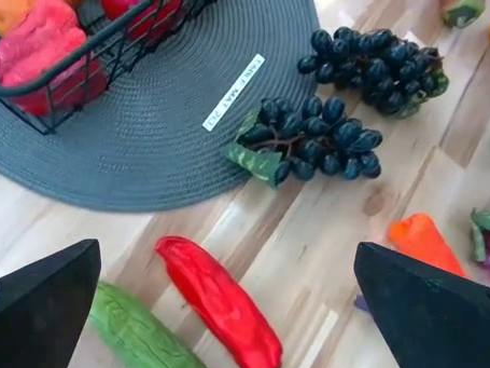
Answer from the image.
**Question:** How far must the fingertips go to be at the red pepper located at [218, 302], in centimeters?
**Answer:** About 15.2cm

**Question:** Determine if the green cucumber located at [148, 340] is positioned left of the end effector. (Y/N)
**Answer:** Y

**Question:** What's the approach distance from the fingertips to the green cucumber located at [148, 340], in centimeters?
**Answer:** About 8.8cm

